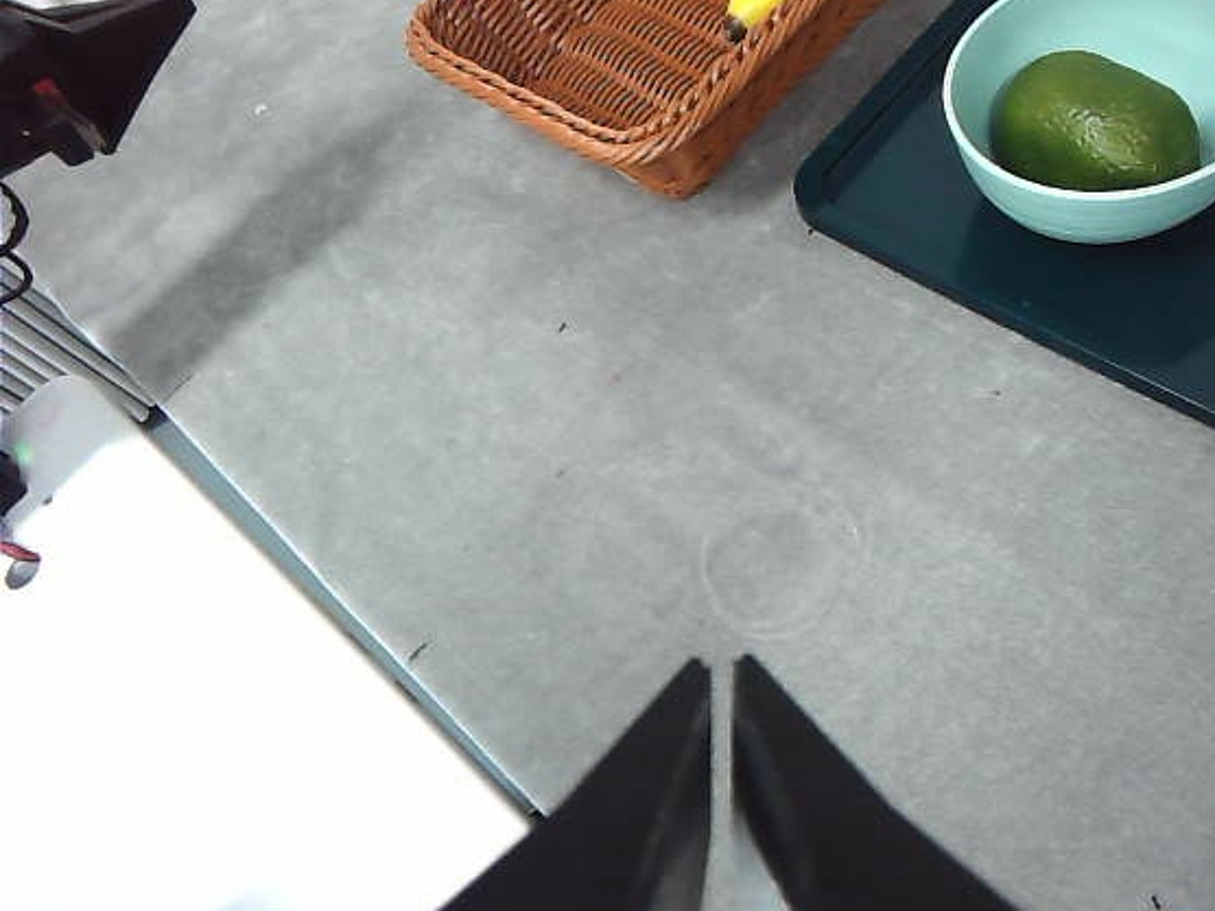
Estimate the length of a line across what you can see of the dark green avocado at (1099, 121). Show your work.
True size ≈ 7.3 cm
Edges: (991, 121), (1194, 121)
Size in the image = 1194 - 991 = 203 px
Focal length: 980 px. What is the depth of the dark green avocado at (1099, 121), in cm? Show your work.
Depth = focal length · true size / size in the image = 980 · 7.3 / 203 = 35.2 cm
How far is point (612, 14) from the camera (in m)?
0.556
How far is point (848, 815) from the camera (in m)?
0.083
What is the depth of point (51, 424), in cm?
53.3
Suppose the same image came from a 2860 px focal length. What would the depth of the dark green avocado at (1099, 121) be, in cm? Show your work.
Depth = focal length · true size / size in the image = 2860 · 7.3 / 203 = 102.8 cm
